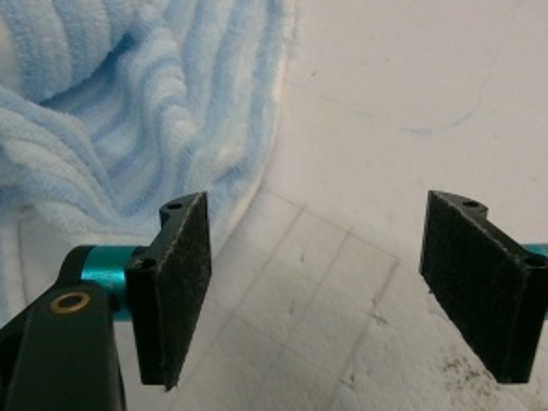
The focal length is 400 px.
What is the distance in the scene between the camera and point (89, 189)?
0.134 metres

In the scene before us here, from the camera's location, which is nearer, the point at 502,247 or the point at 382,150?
the point at 502,247

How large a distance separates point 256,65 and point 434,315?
0.455 feet

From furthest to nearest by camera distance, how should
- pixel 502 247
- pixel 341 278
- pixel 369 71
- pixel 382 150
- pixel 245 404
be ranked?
pixel 369 71
pixel 382 150
pixel 341 278
pixel 245 404
pixel 502 247

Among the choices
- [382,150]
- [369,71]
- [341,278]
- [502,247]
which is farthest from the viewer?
[369,71]

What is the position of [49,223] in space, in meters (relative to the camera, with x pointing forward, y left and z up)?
(0.135, 0.076, -0.006)

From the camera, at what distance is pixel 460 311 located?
0.086 m

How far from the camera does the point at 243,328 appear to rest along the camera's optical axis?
5.09 inches

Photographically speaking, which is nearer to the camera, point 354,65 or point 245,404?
point 245,404

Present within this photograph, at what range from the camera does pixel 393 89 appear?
0.635 feet

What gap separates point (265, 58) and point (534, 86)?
13.5cm

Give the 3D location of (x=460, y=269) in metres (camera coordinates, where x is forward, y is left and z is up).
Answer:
(0.086, -0.040, -0.014)

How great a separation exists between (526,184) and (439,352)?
8.6 cm

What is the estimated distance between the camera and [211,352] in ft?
0.410

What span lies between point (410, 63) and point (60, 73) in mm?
165

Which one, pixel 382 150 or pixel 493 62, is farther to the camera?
pixel 493 62

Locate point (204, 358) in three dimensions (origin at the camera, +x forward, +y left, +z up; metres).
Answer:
(0.124, 0.021, -0.047)

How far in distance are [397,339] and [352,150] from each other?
0.260 ft

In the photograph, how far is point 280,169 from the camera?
165 millimetres

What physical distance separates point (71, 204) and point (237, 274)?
0.059 meters

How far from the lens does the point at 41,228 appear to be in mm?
138

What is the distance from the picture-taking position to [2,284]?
133 millimetres

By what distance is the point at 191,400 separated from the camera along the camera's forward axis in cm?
11.7
